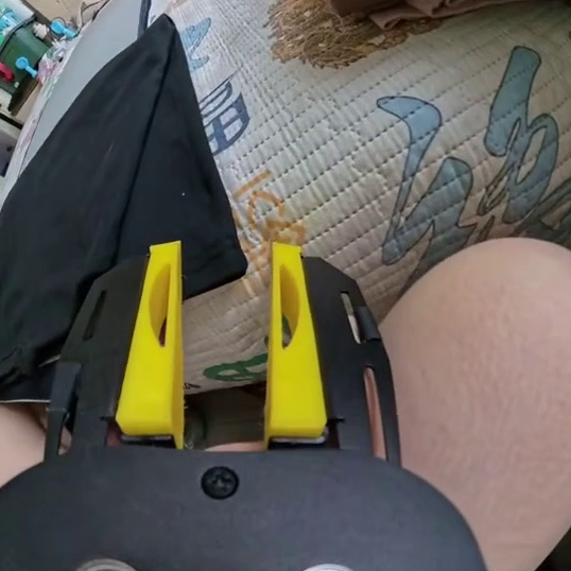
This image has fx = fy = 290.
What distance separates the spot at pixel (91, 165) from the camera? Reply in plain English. The range from the camera to the spot at pixel (91, 165) is 28.4 centimetres.
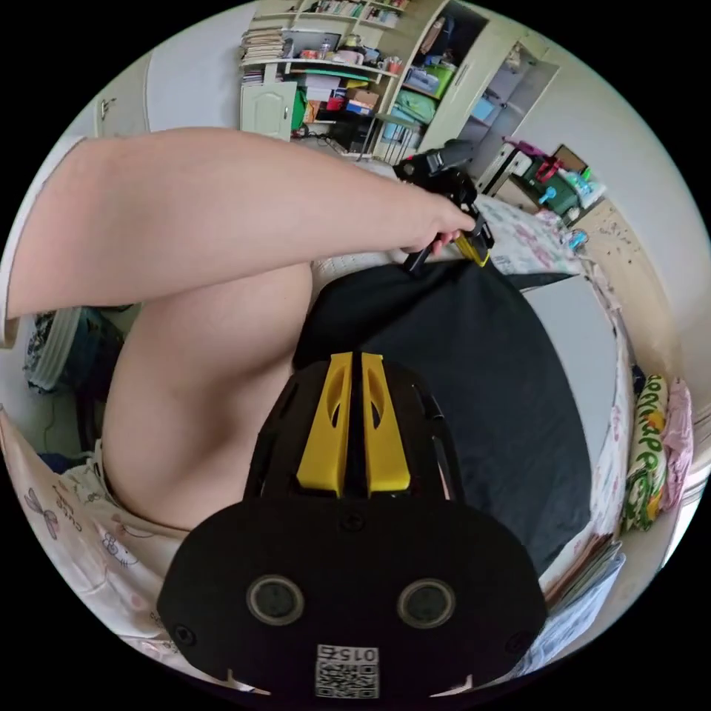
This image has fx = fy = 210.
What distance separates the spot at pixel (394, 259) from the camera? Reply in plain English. The range from the camera to the spot at pixel (394, 259) is 28.5 centimetres.
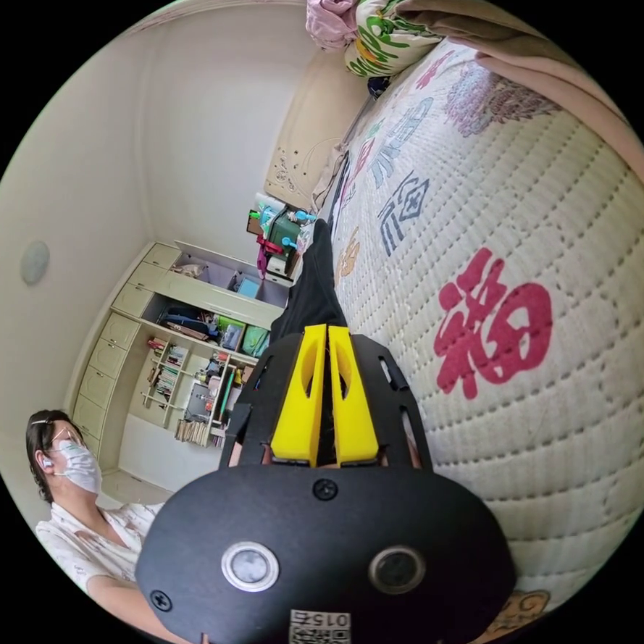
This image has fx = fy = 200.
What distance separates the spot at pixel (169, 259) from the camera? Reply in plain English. The range from the camera to the spot at pixel (169, 259) is 281.6 centimetres.
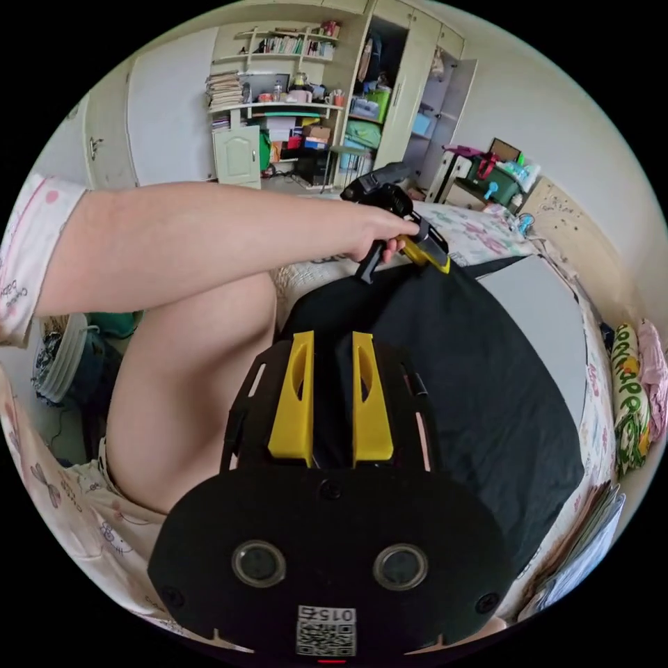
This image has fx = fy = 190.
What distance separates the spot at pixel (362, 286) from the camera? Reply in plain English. The range from the camera to the spot at pixel (362, 286) is 30.3 centimetres.
